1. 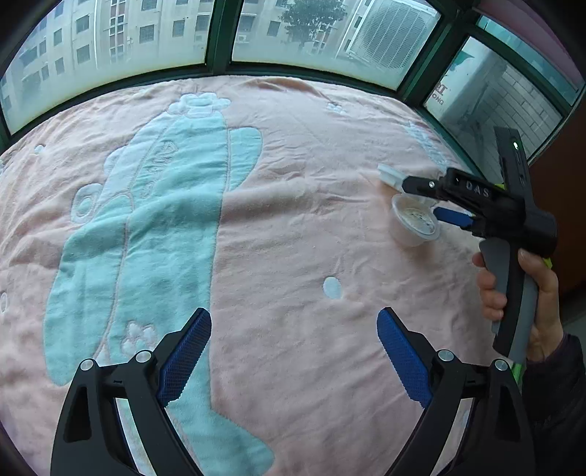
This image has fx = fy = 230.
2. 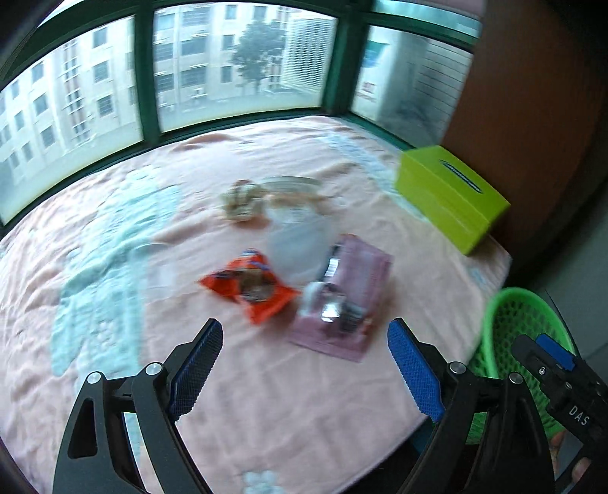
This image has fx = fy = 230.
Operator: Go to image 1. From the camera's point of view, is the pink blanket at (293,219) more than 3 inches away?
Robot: Yes.
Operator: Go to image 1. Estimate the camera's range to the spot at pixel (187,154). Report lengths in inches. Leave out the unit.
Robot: 9
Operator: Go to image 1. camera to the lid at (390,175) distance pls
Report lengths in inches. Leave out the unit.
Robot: 9
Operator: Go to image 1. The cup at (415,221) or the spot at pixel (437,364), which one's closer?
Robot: spot at pixel (437,364)
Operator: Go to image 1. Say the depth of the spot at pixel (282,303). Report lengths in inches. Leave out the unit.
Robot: 7
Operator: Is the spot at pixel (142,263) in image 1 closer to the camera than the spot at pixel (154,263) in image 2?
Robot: Yes.
